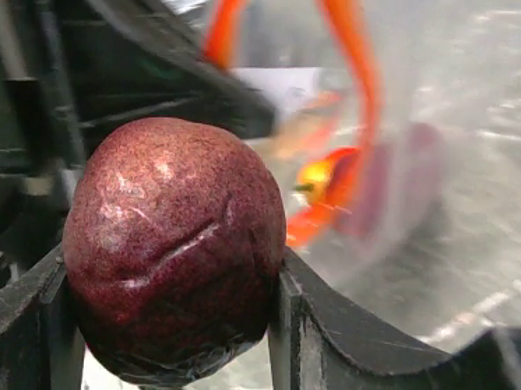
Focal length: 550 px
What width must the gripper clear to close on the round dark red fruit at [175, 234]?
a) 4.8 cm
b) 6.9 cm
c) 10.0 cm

a)

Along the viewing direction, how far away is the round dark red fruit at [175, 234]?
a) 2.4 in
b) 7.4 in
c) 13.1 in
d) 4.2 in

d)

